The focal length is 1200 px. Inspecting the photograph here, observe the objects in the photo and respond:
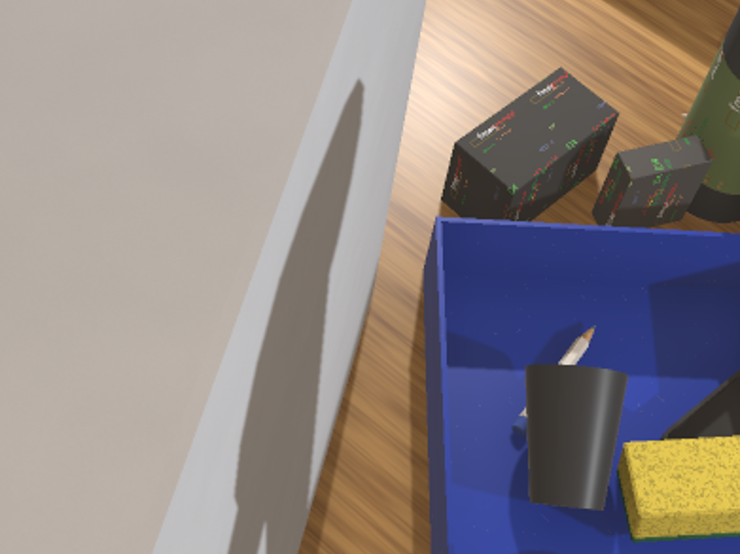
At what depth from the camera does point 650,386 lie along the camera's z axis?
0.93 m

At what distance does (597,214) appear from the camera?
3.302ft

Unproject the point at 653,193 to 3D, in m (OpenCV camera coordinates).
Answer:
(0.228, -0.067, 0.967)

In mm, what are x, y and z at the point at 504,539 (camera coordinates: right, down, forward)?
(95, 185, 849)

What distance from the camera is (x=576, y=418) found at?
2.692ft

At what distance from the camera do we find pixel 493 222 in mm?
909

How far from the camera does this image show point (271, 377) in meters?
0.40

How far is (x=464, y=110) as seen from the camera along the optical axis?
1066 millimetres

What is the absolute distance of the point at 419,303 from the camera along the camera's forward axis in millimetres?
952

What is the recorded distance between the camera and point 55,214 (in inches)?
12.01

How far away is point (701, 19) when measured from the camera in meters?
1.16

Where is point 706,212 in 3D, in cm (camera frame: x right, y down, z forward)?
(28.4, -5.4, 101.7)
